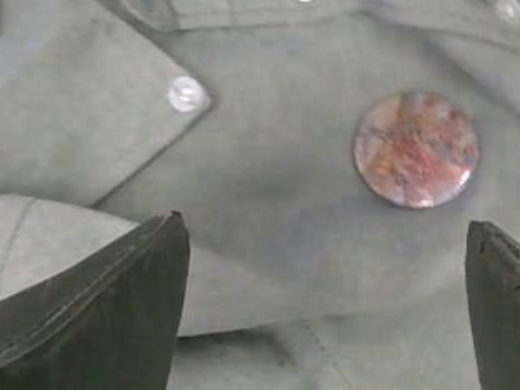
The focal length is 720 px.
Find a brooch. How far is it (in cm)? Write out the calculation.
Position in the image: (415, 149)
Opposite edges: (352, 150), (479, 150)
Apparent span = 479 - 352 = 127 px
Actual span: about 4.3 cm
Distance from the camera = focal length * actual span / apparent span = 720 * 4.3 / 127 = 24.4 cm
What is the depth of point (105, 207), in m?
0.242
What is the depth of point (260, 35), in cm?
25.2
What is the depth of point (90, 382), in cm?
9.5
